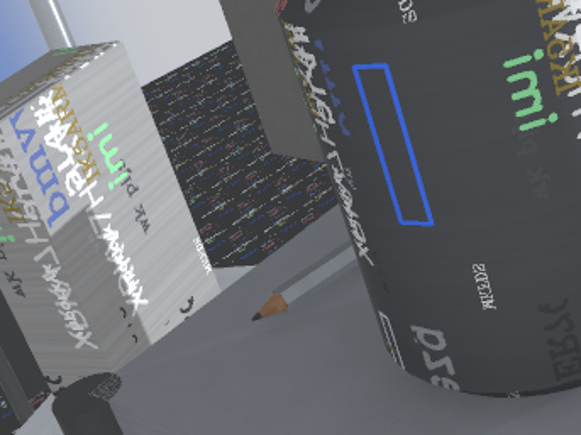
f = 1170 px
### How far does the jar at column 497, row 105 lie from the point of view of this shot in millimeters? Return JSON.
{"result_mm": 242}

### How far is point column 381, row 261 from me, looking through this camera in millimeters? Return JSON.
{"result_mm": 279}

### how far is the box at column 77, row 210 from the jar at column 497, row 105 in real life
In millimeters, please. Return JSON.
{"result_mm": 302}

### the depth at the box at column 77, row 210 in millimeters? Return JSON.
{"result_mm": 512}

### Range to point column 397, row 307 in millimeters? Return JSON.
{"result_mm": 284}

